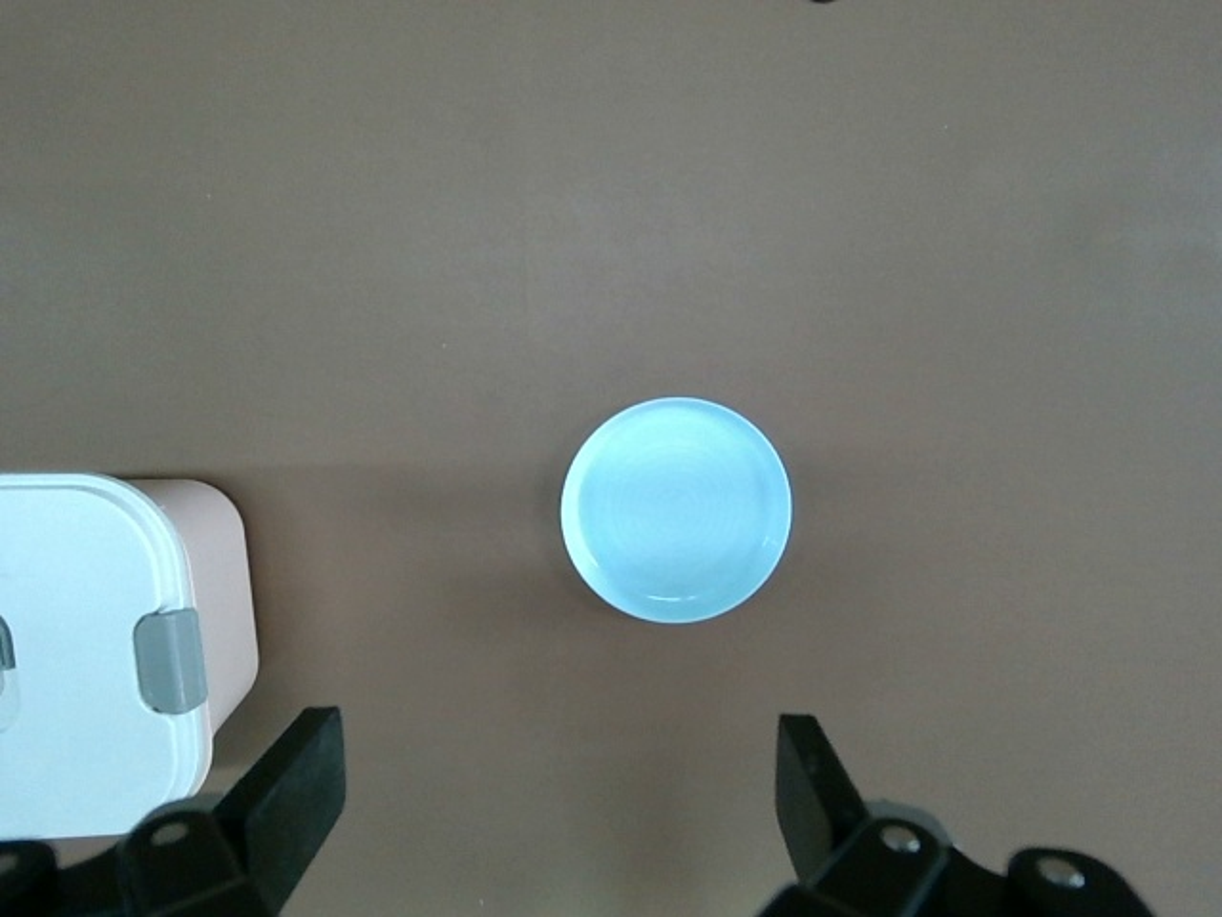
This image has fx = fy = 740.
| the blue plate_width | 7.2 inches |
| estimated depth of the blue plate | 23.7 inches |
